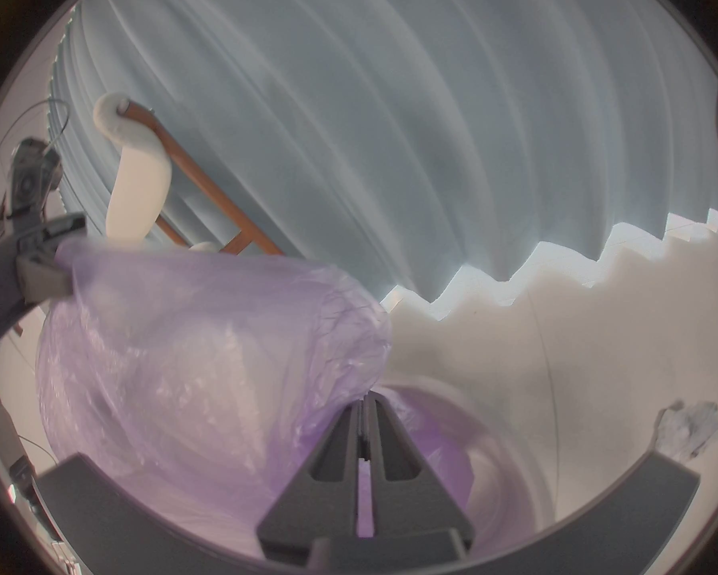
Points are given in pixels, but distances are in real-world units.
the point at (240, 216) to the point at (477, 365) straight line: 19.5 inches.
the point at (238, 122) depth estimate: 11.6 inches.
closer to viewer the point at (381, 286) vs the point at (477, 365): The point at (477, 365).
